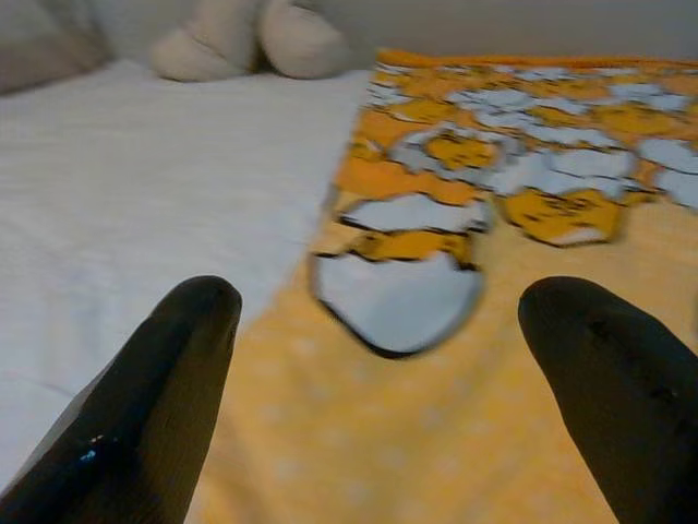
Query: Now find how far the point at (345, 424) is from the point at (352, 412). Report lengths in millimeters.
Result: Around 8mm
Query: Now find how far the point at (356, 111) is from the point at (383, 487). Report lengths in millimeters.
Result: Around 671mm
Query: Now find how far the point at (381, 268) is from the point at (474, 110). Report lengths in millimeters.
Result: Around 495mm
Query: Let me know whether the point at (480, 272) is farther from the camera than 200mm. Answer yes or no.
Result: Yes
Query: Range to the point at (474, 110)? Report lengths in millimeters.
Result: Around 713mm
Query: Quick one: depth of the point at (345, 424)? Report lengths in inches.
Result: Around 8.4in
